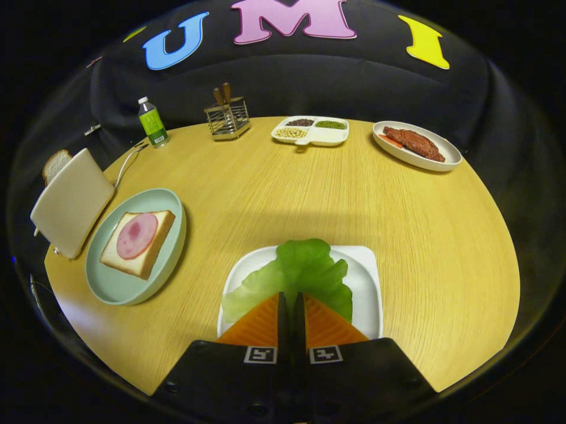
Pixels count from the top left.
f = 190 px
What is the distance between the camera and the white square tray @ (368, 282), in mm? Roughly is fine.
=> roughly 149 millimeters
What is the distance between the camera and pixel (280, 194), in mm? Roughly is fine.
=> roughly 259 millimeters
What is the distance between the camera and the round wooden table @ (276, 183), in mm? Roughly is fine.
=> roughly 278 millimeters
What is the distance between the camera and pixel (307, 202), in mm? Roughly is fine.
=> roughly 241 millimeters
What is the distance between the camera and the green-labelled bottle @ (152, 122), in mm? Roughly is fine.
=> roughly 429 millimeters
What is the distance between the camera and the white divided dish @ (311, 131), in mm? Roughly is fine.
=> roughly 373 millimeters
